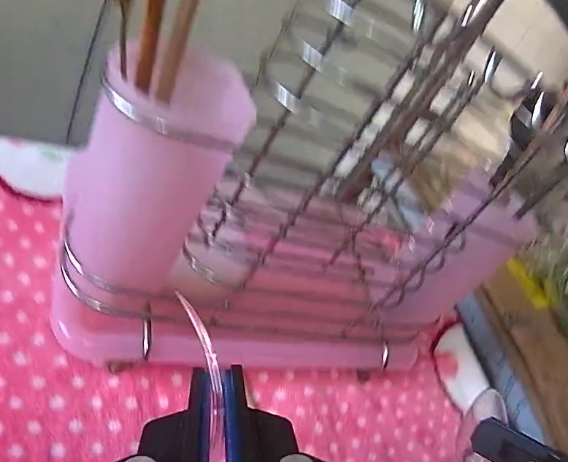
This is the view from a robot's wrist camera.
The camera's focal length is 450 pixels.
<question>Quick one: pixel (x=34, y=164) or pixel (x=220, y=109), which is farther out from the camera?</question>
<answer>pixel (x=34, y=164)</answer>
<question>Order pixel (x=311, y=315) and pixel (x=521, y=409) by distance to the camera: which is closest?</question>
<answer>pixel (x=311, y=315)</answer>
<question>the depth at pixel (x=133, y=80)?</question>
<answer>6.6in</answer>
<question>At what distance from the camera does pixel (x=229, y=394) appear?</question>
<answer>4.2in</answer>
